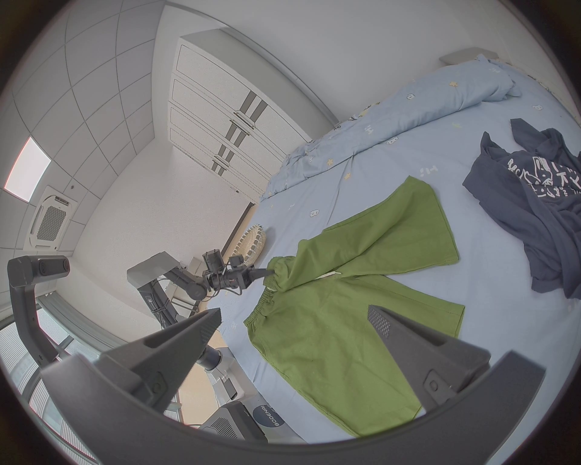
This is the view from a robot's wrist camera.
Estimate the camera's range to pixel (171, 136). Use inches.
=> 65.9 inches
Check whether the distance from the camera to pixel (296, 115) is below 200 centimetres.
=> Yes
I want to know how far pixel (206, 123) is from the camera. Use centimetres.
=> 135.8 centimetres
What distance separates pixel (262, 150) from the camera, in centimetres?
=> 148.4 centimetres
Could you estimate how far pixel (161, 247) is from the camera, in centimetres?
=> 264.1 centimetres
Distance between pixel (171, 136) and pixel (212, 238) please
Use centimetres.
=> 221.1 centimetres
